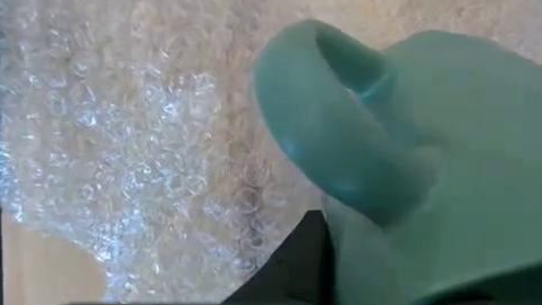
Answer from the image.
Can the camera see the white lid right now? no
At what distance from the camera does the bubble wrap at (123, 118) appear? 16.8 cm
